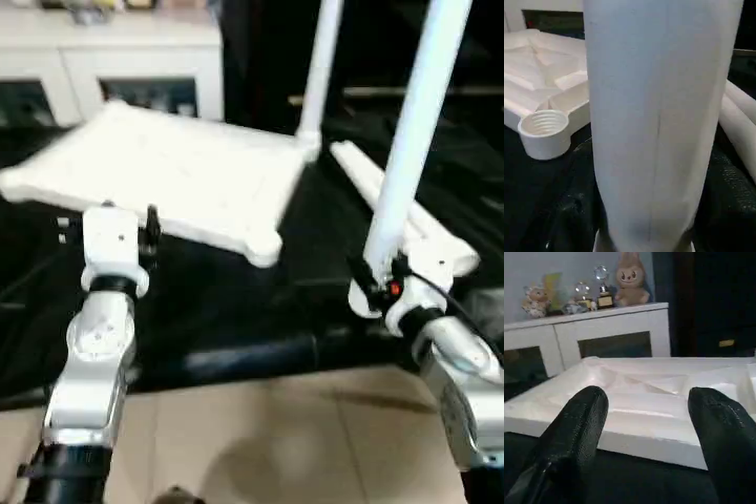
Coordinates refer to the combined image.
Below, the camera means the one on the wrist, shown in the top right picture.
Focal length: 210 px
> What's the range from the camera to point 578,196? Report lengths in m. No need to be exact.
Around 0.06 m.
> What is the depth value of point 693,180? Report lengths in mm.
Around 63 mm.
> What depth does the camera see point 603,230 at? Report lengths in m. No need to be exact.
Around 0.07 m.
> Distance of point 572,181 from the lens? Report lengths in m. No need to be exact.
Around 0.06 m.
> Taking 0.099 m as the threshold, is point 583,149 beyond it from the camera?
Nope.
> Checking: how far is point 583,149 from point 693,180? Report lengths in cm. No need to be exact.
Around 4 cm.
